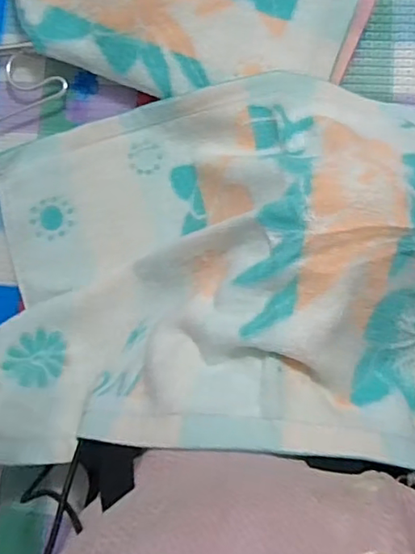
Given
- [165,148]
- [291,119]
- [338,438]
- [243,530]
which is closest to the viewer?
[243,530]

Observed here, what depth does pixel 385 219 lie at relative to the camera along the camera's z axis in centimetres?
39.0

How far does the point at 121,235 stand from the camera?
0.565 meters

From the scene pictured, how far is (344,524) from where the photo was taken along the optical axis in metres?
0.258

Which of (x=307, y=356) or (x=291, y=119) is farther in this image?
(x=291, y=119)

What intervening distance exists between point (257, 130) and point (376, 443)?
0.952 ft

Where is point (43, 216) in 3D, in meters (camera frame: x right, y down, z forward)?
(-0.171, -0.063, 0.575)

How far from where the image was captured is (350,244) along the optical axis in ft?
1.267

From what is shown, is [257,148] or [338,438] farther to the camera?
[257,148]

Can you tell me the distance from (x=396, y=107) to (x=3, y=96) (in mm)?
409

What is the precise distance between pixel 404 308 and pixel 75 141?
1.188 ft

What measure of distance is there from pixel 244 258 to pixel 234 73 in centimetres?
20.5

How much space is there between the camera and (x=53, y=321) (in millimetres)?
557

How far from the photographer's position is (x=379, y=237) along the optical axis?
0.393 m

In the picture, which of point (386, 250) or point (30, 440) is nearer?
point (386, 250)

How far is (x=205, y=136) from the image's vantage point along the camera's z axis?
0.550 metres

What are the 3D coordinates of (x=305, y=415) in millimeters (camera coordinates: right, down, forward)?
(64, 89, 381)

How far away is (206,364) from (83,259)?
0.683 feet

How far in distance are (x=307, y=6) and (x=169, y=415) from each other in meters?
0.397

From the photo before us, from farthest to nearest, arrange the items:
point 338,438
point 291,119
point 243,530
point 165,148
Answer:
point 165,148
point 291,119
point 338,438
point 243,530

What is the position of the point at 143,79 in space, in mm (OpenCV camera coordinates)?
(-64, -196, 538)

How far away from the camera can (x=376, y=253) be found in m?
0.397

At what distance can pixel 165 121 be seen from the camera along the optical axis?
1.831ft
